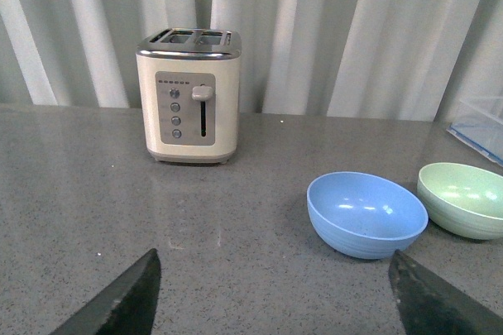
How much left-right adjustment before the fingers are lined up with the blue bowl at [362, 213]?
Answer:
Approximately 150 millimetres to the right.
Robot self-check: advance 120 millimetres in gripper direction; still short of the blue bowl? Write 1 for yes and 0 for no.
Answer:
1
The toaster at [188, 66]: still ahead of the fingertips after they advance 700 millimetres in the direction they face? Write 1 for yes and 0 for no.
Answer:
0
Say whether the arm needs to shift left or right to align with the toaster.
Answer:
That's left.
